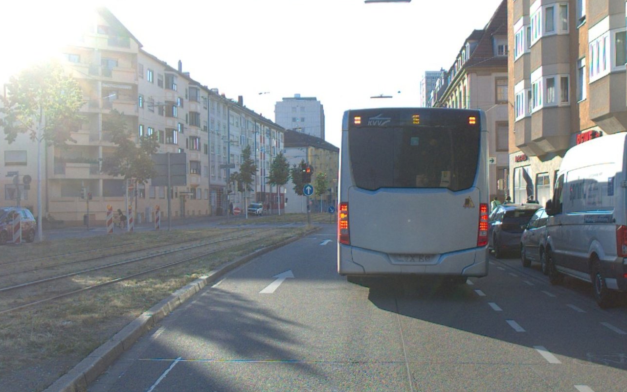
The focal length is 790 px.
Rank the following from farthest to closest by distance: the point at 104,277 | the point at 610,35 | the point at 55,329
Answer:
the point at 610,35, the point at 104,277, the point at 55,329

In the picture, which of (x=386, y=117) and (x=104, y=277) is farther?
(x=104, y=277)

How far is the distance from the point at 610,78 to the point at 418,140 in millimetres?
13260

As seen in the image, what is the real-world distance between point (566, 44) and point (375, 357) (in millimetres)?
26792

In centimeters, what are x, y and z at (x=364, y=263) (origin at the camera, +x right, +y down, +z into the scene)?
(85, 105, 1296)

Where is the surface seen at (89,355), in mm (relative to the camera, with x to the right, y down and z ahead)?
(-2167, 1472, 7683)

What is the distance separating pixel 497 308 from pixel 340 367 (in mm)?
4954

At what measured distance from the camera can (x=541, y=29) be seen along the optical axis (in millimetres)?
32484

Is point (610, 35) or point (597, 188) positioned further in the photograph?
point (610, 35)

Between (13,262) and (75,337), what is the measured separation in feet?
47.7

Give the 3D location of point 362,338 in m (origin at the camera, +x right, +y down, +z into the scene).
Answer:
(0.58, 1.59, 9.27)

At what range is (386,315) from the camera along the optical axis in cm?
1120

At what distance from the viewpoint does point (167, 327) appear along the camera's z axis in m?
10.1

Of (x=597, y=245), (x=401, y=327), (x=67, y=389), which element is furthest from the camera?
(x=597, y=245)

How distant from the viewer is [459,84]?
68.0 meters

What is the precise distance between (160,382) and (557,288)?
32.5 ft

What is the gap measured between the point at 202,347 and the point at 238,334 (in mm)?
937

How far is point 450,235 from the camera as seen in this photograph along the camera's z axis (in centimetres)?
1281

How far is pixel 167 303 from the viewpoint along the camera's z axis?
38.3ft

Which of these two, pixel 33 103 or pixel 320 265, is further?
pixel 33 103

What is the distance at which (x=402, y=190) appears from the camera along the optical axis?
12867mm

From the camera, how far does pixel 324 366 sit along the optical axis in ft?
25.3

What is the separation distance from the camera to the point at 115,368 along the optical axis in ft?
24.7
